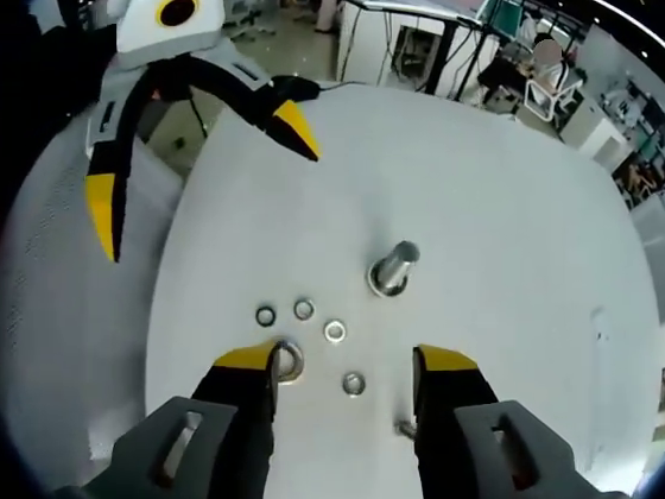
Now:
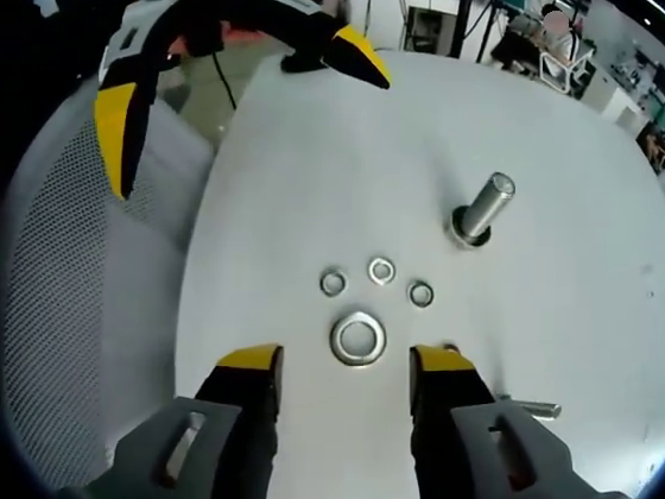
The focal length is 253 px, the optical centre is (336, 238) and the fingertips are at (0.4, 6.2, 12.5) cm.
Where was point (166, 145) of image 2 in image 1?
[143, 182]
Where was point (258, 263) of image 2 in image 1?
[210, 292]
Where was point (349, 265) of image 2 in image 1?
[279, 303]
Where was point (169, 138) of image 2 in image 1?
[145, 176]
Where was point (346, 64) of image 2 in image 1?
[283, 138]
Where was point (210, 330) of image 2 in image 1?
[174, 344]
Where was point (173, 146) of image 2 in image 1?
[149, 183]
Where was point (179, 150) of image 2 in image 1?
[153, 186]
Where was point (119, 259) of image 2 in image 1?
[103, 274]
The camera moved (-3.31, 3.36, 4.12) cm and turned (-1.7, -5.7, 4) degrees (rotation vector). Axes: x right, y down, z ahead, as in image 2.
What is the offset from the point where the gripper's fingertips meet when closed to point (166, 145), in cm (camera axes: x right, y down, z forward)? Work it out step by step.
Match in image 1: (143, 182)
Lens distortion: too large to triangulate
Depth by eye ≈ 19.0 cm
Right of the camera ≈ -16.2 cm
Down from the camera ≈ -8.9 cm
From the fingertips = (right, down, depth) − fingertips = (-16.2, -8.9, 19.0) − (0.4, 6.2, 12.5) = (-16.6, -15.1, 6.5) cm
If I closed now, would that point be between the fingertips? no
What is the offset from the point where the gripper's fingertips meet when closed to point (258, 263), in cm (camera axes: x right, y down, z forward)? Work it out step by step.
Match in image 1: (210, 292)
Lens distortion: too large to triangulate
Depth by eye ≈ 18.0 cm
Right of the camera ≈ -5.8 cm
Down from the camera ≈ 1.9 cm
From the fingertips = (right, down, depth) − fingertips = (-5.8, 1.9, 18.0) − (0.4, 6.2, 12.5) = (-6.2, -4.3, 5.5) cm
If I closed now, would that point be between the fingertips? no
